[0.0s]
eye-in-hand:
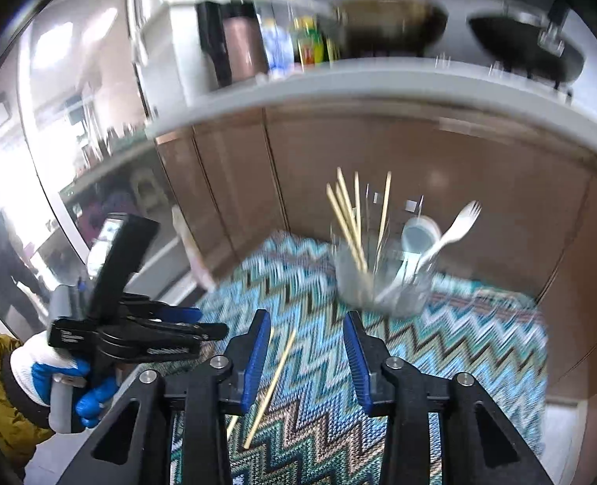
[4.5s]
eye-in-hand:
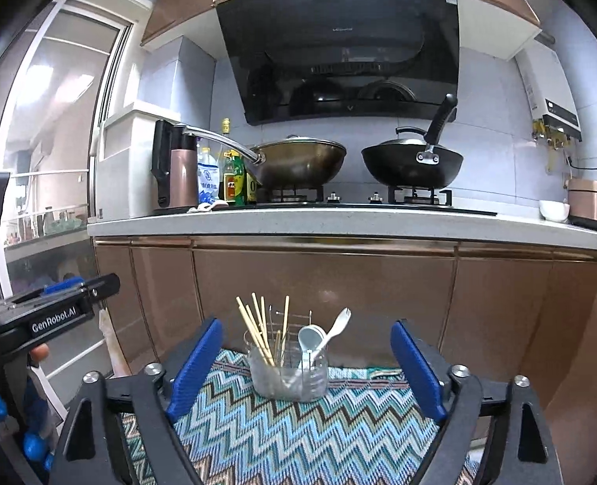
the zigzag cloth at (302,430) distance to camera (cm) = 30.9
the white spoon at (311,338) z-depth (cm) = 38.7
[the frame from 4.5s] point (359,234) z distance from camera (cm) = 41.6
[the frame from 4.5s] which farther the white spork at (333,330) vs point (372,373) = point (372,373)
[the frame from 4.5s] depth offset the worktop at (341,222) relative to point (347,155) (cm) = -51.7
